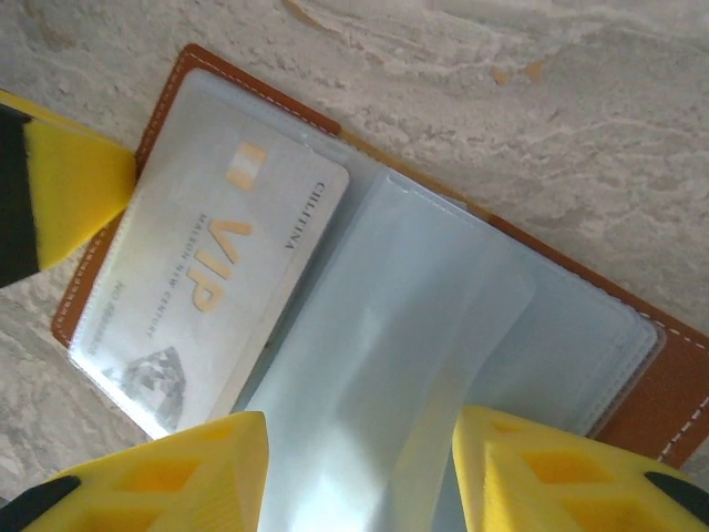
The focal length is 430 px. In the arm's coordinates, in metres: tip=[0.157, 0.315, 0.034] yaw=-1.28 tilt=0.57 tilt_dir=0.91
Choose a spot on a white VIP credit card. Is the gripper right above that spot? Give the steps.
White VIP credit card: at (235, 202)
Where the gripper would land: (368, 422)
Error right in the image ≈ -0.040 m
Error up in the image ≈ 0.054 m
Image right, in the arm's axes = (cos(yaw), sin(yaw)) = (cos(-1.28), sin(-1.28)) = (0.287, -0.958)
Image up, in the arm's axes = (-sin(yaw), cos(yaw)) = (0.958, 0.287)
Move = error right · image right + error up · image up = -0.040 · (0.287, -0.958) + 0.054 · (0.958, 0.287) = (0.040, 0.054) m
Target = tip + move = (0.157, 0.315) + (0.040, 0.054) = (0.197, 0.369) m
Length of the move = √(0.040² + 0.054²) = 0.067 m
Lined up (within 0.02 m)? 0.067 ≥ 0.02, so no
